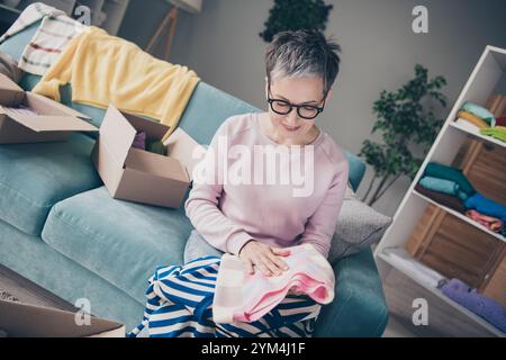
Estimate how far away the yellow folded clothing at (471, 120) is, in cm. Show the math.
Endpoints: (457, 113), (489, 126)
Actual size ≈ 19.1 cm
Size in pixels = √((489 - 457)² + (126 - 113)²) = 35 px
Focal length ≈ 400 px
Depth = focal length × actual size / size in pixels = 400 × 19.1 / 35 = 218.3 cm
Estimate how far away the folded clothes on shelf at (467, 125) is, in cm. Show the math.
Endpoints: (455, 121), (479, 132)
Actual size ≈ 14.8 cm
Size in pixels = √((479 - 455)² + (132 - 121)²) = 26 px
Depth = focal length × actual size / size in pixels = 400 × 14.8 / 26 = 227.7 cm
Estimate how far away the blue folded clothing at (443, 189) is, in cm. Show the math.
Endpoints: (419, 181), (467, 196)
Actual size ≈ 28.8 cm
Size in pixels = √((467 - 419)² + (196 - 181)²) = 50 px
Depth = focal length × actual size / size in pixels = 400 × 28.8 / 50 = 230.4 cm
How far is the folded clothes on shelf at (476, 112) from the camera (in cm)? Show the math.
Endpoints: (463, 103), (495, 121)
Actual size ≈ 20.5 cm
Size in pixels = √((495 - 463)² + (121 - 103)²) = 37 px
Depth = focal length × actual size / size in pixels = 400 × 20.5 / 37 = 221.6 cm
